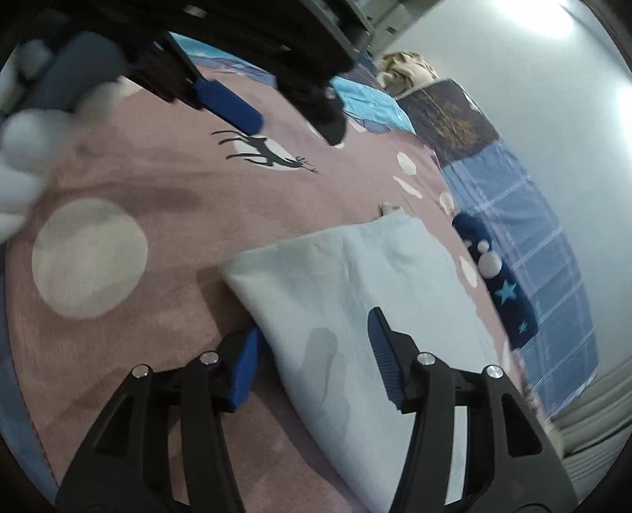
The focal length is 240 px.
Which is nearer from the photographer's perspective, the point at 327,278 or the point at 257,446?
the point at 257,446

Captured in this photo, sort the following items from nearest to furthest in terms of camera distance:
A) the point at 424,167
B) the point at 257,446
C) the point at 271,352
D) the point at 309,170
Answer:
the point at 257,446, the point at 271,352, the point at 309,170, the point at 424,167

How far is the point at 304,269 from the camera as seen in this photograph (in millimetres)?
135

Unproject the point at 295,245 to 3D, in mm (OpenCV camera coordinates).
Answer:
(-12, -3, 138)

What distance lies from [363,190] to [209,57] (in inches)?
11.74

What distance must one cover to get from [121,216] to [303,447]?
0.151 meters

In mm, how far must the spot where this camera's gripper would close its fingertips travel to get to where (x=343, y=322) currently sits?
16

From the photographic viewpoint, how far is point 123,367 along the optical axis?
0.066 meters

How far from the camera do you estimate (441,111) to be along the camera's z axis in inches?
38.23

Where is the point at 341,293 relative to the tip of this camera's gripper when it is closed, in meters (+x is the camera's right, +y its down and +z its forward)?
(0.013, -0.011, 0.013)

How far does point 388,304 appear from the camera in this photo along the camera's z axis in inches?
6.61

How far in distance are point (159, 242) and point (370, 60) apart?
49.67 inches

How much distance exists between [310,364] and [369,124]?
57.0 centimetres

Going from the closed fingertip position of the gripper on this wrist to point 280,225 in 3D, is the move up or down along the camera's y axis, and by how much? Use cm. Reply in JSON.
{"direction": "up", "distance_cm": 5.4}

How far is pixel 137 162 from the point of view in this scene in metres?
0.120

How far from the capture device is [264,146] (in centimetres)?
22.0

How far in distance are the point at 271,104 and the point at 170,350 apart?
1.010ft

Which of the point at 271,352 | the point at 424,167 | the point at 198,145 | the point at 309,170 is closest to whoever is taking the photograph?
the point at 271,352

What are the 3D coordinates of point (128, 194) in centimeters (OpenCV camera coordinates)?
(-10.9, -3.2, 10.7)

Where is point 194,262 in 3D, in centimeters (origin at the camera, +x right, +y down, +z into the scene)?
(-6.4, 0.7, 11.5)

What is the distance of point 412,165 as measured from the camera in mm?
592

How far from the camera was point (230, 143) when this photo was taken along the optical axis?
192mm

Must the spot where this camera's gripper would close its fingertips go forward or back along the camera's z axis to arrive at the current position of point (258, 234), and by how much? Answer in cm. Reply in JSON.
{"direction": "forward", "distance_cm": 2.2}

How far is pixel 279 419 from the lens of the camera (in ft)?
0.305

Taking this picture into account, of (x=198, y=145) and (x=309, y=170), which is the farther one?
(x=309, y=170)

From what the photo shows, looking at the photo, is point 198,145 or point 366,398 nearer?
point 366,398

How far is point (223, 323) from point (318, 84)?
11.6 cm
